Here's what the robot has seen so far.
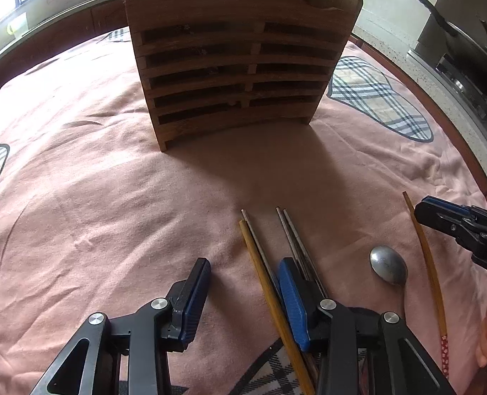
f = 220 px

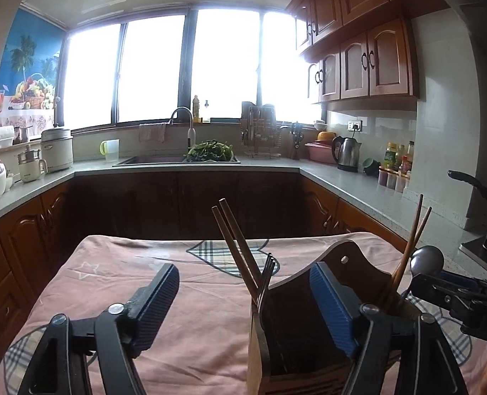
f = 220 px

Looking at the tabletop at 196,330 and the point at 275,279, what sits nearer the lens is the tabletop at 196,330.
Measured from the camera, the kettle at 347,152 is 52.1 in away.
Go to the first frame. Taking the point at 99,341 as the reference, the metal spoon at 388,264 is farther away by 3.1 in.
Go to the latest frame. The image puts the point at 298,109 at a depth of 74.8 in.
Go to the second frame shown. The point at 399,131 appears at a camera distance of 41.1 in.
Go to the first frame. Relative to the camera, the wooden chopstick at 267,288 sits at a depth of 4.6 in.
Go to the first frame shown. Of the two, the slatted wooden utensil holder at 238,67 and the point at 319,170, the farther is the point at 319,170.
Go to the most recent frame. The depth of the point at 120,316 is 2.5 in.
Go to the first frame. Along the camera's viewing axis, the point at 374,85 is 10.4 in out.
